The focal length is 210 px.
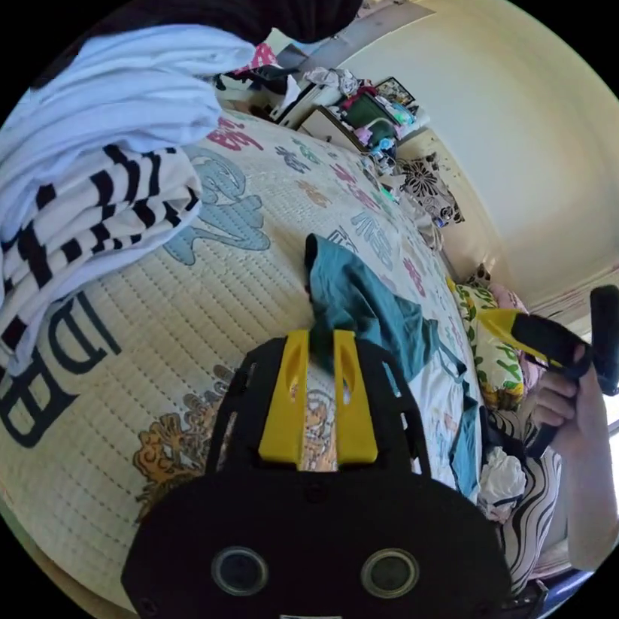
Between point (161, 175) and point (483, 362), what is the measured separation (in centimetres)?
137.9

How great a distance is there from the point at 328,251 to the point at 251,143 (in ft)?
0.793

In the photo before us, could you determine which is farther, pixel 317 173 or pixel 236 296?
pixel 317 173

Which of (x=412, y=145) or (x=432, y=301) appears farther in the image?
(x=412, y=145)

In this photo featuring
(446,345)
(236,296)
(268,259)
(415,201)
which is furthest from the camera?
(415,201)

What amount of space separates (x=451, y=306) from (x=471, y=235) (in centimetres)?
117.1

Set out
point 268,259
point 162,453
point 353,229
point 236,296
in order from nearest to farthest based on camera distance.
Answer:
point 162,453
point 236,296
point 268,259
point 353,229

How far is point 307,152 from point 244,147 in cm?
25.1

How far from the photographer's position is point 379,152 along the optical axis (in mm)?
1292

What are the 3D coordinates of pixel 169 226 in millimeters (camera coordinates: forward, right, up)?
(120, -94, 57)

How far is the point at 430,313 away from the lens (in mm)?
506

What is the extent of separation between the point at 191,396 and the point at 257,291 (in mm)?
95

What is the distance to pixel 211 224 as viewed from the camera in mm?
165

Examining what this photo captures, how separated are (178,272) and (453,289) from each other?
1.430 metres

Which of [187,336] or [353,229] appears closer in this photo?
[187,336]

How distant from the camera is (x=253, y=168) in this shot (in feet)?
0.791

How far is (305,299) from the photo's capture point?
0.202 metres

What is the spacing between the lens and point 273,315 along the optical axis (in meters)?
0.170

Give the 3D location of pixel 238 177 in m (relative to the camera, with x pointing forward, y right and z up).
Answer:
(0.213, -0.084, 0.153)

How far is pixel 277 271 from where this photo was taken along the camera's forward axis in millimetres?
194

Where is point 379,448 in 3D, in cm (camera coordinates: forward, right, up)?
(5.7, 2.3, -4.5)

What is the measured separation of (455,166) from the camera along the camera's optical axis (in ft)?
4.405

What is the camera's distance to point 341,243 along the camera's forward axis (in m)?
0.294
